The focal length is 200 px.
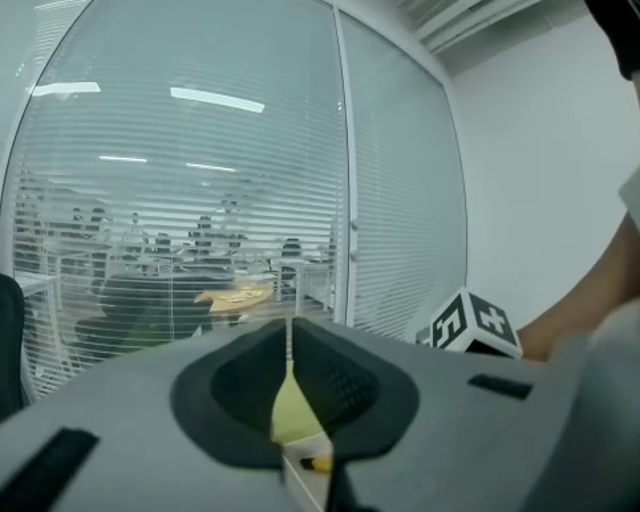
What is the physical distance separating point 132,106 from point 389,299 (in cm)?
105.4

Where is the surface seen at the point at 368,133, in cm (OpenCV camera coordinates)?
(20.1, -46.3, 68.2)

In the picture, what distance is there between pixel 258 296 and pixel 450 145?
142.0cm

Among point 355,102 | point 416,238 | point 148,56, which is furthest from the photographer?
point 416,238

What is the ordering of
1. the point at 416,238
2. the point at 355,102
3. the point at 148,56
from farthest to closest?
the point at 416,238 > the point at 355,102 > the point at 148,56

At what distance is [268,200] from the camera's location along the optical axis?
0.52 m

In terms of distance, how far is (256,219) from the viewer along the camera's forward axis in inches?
20.01

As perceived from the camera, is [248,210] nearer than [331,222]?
Yes

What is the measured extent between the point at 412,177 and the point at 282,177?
627 millimetres

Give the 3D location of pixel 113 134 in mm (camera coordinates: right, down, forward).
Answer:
(-498, -282, 273)

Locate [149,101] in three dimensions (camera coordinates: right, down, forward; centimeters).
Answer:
(-43.1, -39.0, 30.3)

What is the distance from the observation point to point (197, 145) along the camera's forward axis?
396 millimetres

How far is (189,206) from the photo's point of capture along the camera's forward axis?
0.41 metres

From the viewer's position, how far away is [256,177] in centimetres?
49.2

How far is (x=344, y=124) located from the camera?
2.045 feet

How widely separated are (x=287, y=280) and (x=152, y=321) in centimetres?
38.1

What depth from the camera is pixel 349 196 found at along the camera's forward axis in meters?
0.65

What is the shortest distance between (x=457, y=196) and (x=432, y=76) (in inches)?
35.15

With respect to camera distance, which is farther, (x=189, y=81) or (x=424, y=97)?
(x=424, y=97)

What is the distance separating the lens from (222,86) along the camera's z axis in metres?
0.40

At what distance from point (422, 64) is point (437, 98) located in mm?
275

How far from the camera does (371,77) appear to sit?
0.69 meters
